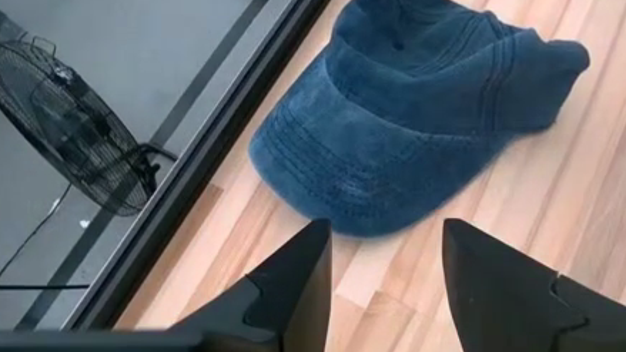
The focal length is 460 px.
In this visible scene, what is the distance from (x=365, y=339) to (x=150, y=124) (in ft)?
5.388

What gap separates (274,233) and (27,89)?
1131mm

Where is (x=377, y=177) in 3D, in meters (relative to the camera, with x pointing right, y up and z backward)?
(0.038, -0.001, -0.273)

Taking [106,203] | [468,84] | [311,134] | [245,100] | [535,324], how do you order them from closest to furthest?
[535,324]
[468,84]
[311,134]
[245,100]
[106,203]

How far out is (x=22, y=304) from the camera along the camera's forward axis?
1540 millimetres

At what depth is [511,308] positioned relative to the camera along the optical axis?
0.069m

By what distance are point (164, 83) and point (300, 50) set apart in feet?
5.178

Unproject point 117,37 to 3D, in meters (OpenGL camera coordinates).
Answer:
(-0.865, 0.617, -2.095)

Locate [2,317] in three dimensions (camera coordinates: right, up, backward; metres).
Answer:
(-0.986, -0.448, -1.547)

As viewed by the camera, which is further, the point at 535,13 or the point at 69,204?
the point at 69,204

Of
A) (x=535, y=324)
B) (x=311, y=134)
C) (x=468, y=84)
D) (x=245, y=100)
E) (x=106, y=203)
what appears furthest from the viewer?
(x=106, y=203)

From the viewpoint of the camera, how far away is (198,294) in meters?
0.318

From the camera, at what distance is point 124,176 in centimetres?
128.2

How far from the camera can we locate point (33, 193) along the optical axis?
1760mm

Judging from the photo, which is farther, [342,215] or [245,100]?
[245,100]

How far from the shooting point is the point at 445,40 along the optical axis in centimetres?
32.3

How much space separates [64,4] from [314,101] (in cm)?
256.7

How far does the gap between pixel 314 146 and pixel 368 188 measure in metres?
0.044

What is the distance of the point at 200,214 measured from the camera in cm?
34.6

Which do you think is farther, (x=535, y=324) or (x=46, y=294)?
(x=46, y=294)

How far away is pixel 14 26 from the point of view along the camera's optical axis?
7.861 ft

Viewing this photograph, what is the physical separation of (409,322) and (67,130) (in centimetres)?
120.8

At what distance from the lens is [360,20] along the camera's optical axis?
0.307 metres
